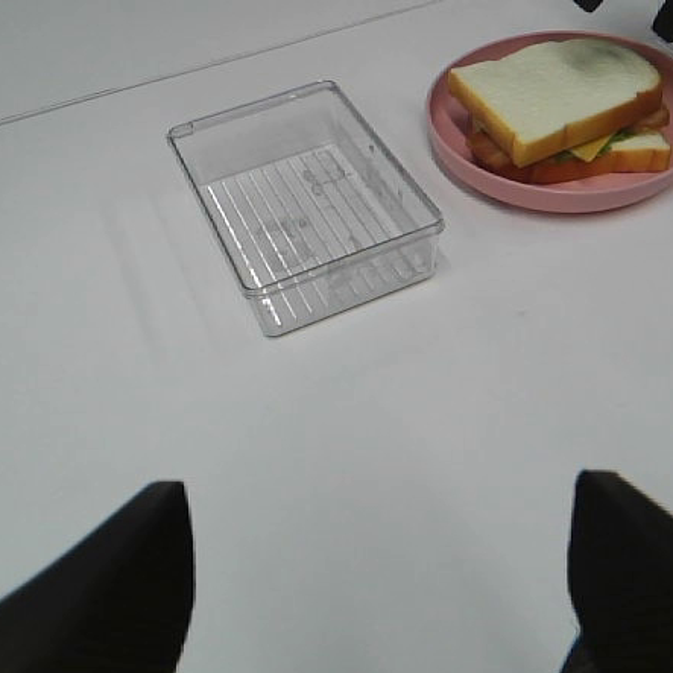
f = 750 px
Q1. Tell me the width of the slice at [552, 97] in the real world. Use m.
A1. 0.133m wide.

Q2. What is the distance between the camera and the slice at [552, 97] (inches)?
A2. The depth is 20.9in.

